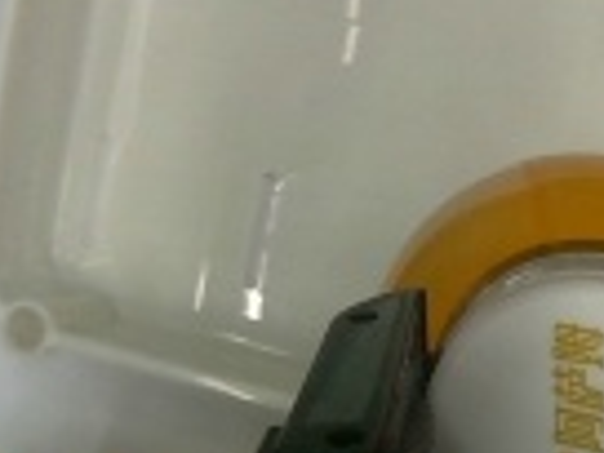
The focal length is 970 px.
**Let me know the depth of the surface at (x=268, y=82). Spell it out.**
thirty centimetres

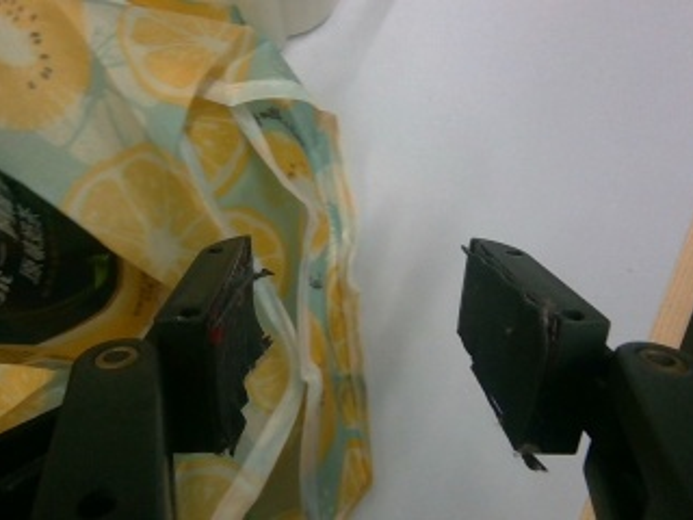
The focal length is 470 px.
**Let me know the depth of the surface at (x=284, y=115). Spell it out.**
sixteen centimetres

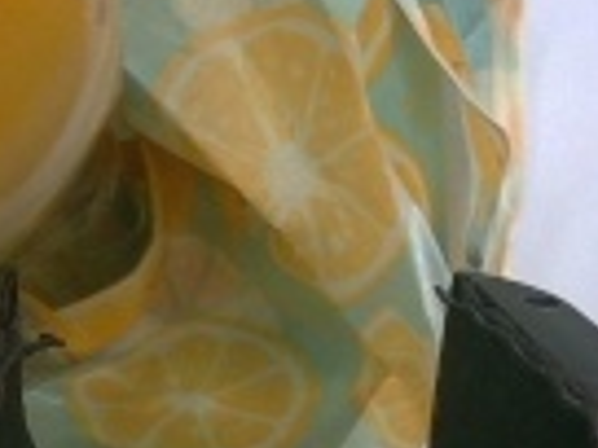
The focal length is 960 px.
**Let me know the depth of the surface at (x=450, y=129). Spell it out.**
nineteen centimetres

